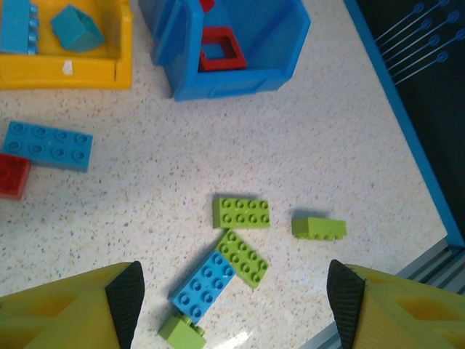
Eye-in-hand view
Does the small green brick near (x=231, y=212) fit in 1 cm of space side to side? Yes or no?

No.

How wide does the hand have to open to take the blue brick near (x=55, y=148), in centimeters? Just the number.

3.4

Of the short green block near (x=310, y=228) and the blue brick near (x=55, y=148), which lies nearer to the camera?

blue brick

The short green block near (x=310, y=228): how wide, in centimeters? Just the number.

2.6

